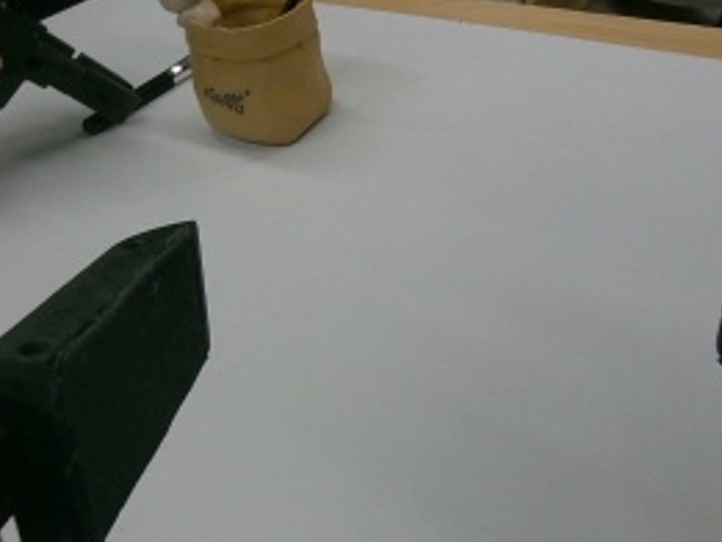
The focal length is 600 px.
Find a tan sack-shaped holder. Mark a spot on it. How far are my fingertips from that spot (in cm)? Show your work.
Where the fingertips would meet: at (456, 243), depth: about 11.2 cm
Tan sack-shaped holder: at (261, 76), depth: about 33.7 cm
Ahead = object depth - fingertip depth = 33.7 - 11.2 = 22.5 cm
Right of the fingertips: about -9.1 cm
Down from the fingertips: about -8.1 cm
Straight-line distance = sqrt(ahead^2 + right^2 + down^2) = sqrt(22.5^2 + (-9.1)^2 + (-8.1)^2) = 25.6 cm
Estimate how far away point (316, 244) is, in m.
0.296
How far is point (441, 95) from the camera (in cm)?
39.6
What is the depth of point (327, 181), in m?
0.337
